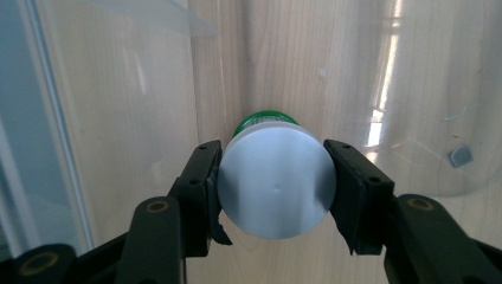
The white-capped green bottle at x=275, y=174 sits 8.4 centimetres from the camera.
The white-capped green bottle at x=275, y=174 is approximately 4.0 centimetres in width.
